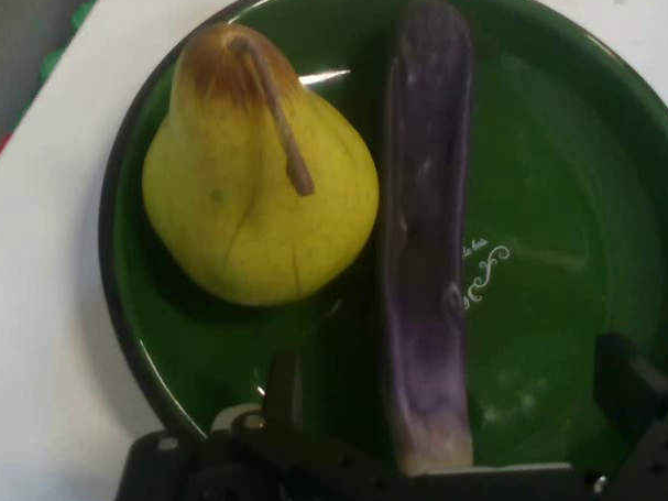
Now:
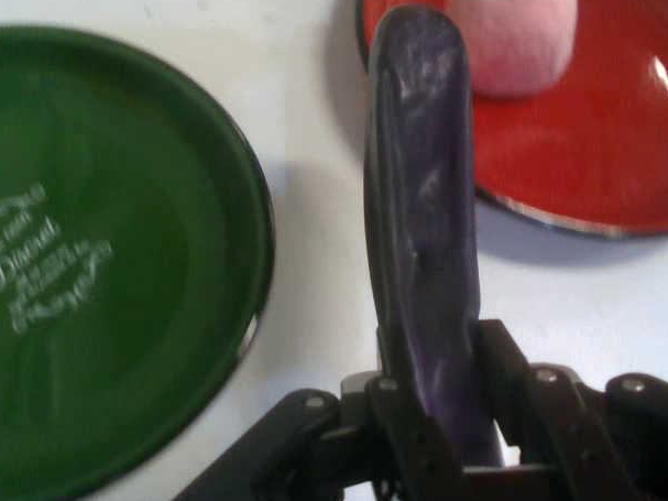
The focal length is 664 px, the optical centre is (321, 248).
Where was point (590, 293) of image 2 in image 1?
out of view
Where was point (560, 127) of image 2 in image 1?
out of view
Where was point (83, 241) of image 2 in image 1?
[480, 238]
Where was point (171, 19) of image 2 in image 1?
[586, 13]
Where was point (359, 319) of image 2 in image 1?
out of view
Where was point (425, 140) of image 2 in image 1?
out of view
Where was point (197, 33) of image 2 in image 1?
[613, 35]
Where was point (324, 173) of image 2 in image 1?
out of view
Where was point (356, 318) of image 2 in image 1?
out of view
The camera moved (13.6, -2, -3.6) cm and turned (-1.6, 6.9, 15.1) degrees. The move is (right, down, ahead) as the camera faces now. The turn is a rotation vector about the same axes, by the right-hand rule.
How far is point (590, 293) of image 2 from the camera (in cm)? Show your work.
In image 1: out of view, so can't triangulate
Estimated depth ≈ 33.7 cm
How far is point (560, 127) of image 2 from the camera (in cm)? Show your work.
In image 1: out of view, so can't triangulate
Estimated depth ≈ 36.9 cm
